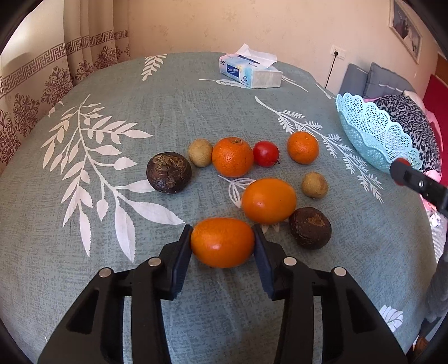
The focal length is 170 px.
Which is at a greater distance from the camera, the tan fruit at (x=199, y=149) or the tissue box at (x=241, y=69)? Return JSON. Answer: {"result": "tissue box"}
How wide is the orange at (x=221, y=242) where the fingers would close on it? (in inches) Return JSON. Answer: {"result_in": 1.5}
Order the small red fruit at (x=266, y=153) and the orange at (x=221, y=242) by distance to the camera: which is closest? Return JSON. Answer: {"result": "orange"}
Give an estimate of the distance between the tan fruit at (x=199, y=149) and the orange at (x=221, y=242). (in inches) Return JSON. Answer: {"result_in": 3.6}
